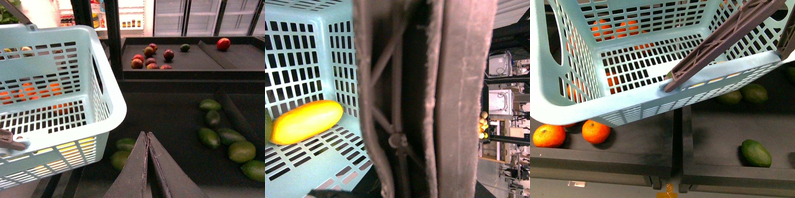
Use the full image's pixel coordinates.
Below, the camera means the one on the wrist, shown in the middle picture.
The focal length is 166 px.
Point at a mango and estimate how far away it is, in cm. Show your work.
Position in the image: (306, 122)
Edges: (298, 106), (311, 136)
Apparent size = sqrt((311 - 298)^2 + (136 - 106)^2) = 33 px
Physical size: about 5.6 cm
Depth = focal length * physical size / apparent size = 166 * 5.6 / 33 = 28.2 cm
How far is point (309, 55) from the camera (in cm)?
29.8
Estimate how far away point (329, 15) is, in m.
0.272
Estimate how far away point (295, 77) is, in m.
0.291
